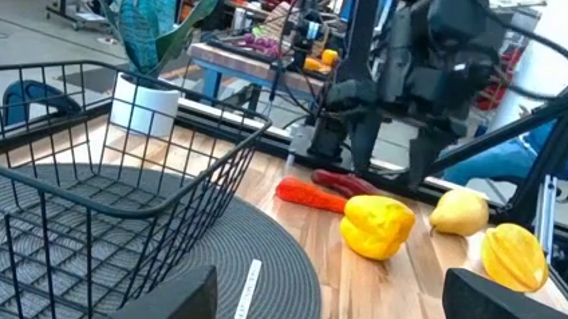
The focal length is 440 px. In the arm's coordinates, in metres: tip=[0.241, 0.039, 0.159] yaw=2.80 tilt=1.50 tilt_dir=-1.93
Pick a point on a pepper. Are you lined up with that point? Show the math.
Pepper: pixel (375, 225)
Going straight down, the gripper lands: below the image
Offset right in the image ~ 0.113 m
Offset up in the image ~ 0.351 m
Image right, in the arm's axes = (cos(yaw), sin(yaw)) = (cos(2.80), sin(2.80)) = (-0.942, 0.335)
Image up, in the arm's axes = (-sin(yaw), cos(yaw)) = (-0.335, -0.942)
Move = offset right * image right + offset up * image up = 0.113 * (-0.942, 0.335) + 0.351 * (-0.335, -0.942) = (-0.224, -0.293) m
Target = tip + move = (0.241, 0.039) + (-0.224, -0.293) = (0.017, -0.254) m
Length of the move = sqrt((-0.224)**2 + (-0.293)**2) = 0.369 m
Lined up (within 0.02 m)? 0.369 >= 0.02, so no
